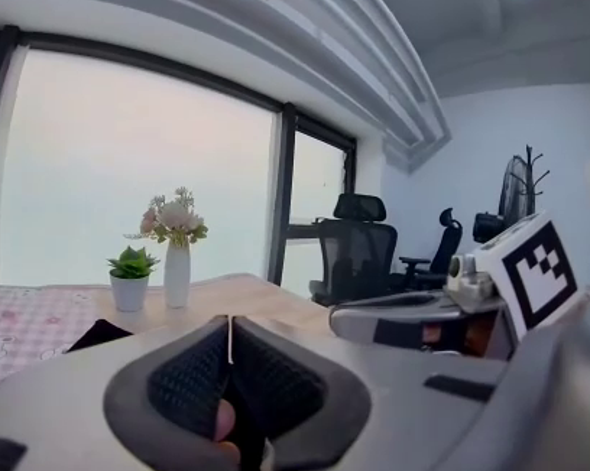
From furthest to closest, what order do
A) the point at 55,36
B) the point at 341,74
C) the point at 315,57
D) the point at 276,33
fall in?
the point at 341,74 > the point at 315,57 > the point at 276,33 > the point at 55,36

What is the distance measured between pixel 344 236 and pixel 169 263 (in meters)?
1.18

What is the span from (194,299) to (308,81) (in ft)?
4.41

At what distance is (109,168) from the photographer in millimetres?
749

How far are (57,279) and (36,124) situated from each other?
2.492 ft

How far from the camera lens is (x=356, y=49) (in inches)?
42.51

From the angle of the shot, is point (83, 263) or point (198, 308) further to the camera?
point (83, 263)

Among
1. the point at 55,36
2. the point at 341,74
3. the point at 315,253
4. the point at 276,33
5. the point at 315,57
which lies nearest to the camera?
the point at 55,36

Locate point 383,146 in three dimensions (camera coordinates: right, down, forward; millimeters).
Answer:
(874, -809, 2002)

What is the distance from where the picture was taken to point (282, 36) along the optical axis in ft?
3.16

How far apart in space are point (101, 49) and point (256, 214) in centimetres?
132.4

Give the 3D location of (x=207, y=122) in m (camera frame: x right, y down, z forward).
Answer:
(-0.483, -0.665, 1.088)

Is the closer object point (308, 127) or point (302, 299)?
point (302, 299)

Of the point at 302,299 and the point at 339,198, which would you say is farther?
the point at 339,198

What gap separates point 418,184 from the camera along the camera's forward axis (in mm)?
2635

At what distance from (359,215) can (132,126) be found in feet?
4.84

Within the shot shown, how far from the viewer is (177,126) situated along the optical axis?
0.96 meters

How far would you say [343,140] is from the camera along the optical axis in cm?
195.9

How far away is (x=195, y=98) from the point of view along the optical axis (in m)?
1.01

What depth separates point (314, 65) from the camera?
121.2 centimetres

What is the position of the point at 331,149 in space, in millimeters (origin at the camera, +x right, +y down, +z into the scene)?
(359, -767, 1938)

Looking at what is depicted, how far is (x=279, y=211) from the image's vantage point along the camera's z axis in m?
1.48

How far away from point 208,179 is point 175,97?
0.52 metres
